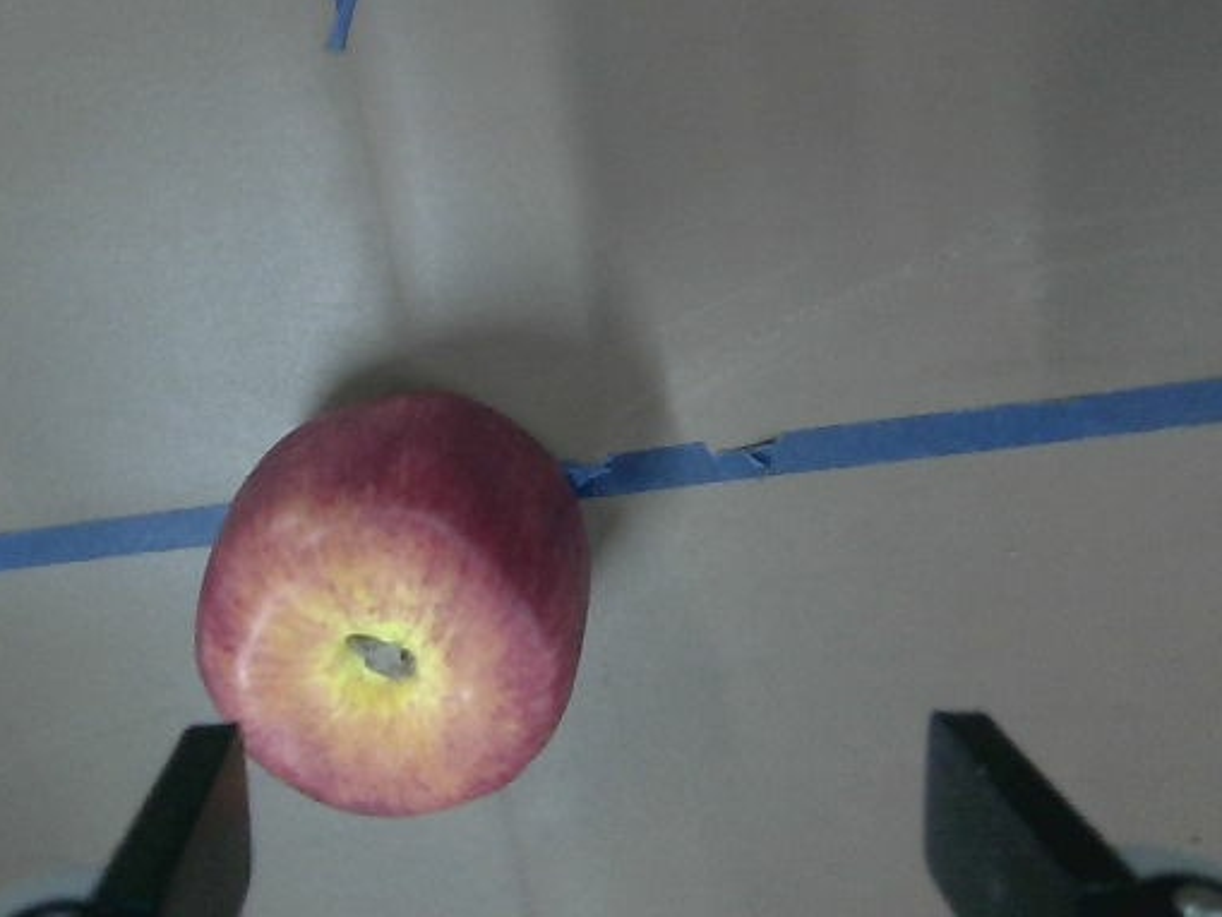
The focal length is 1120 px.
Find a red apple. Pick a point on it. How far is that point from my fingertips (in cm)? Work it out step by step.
Where the fingertips would meet: pixel (579, 743), depth ≈ 16.0 cm
Red apple: pixel (394, 606), depth ≈ 18.9 cm
Forward = object depth − fingertip depth = 18.9 − 16.0 = 2.9 cm
Right of the fingertips ≈ -2.9 cm
Down from the fingertips ≈ -1.3 cm
Distance = √(forward² + right² + down²) = √(2.9² + (-2.9)² + (-1.3)²) = 4.3 cm
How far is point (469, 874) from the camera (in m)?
0.28
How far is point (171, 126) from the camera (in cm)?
23.1
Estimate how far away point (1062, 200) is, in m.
0.21
